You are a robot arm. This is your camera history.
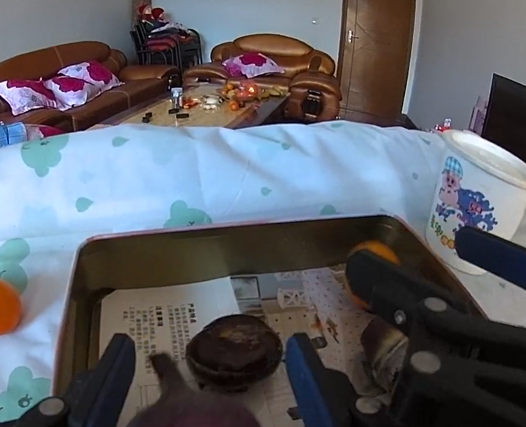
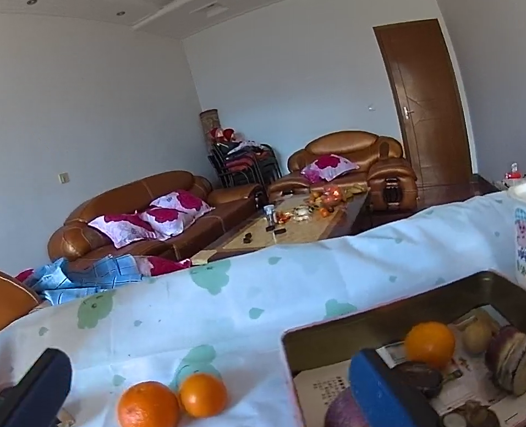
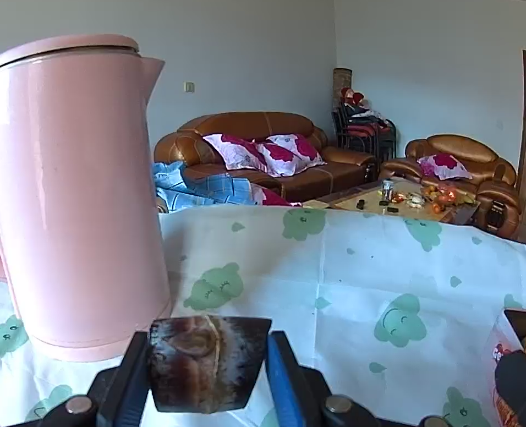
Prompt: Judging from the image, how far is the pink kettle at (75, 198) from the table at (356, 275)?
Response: 25.2 centimetres

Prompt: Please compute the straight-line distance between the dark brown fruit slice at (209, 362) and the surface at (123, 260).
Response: 14.6 centimetres

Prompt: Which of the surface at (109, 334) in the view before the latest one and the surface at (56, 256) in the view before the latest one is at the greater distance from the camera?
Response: the surface at (56, 256) in the view before the latest one

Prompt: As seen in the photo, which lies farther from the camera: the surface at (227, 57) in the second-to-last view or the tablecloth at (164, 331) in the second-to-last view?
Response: the surface at (227, 57) in the second-to-last view

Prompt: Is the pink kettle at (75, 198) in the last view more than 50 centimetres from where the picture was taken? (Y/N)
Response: N

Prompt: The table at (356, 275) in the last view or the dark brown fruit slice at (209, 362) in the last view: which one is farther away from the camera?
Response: the table

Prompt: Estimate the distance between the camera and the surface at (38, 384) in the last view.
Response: 17.6 centimetres

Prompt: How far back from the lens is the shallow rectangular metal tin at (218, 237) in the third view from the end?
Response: 18.9 centimetres

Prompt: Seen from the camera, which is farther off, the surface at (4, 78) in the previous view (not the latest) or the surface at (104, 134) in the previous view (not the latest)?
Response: the surface at (104, 134) in the previous view (not the latest)

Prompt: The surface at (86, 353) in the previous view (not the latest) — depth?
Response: 28.3 centimetres

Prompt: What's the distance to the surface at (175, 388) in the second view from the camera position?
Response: 25.6 centimetres

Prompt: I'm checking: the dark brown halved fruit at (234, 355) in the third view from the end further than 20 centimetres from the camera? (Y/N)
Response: N

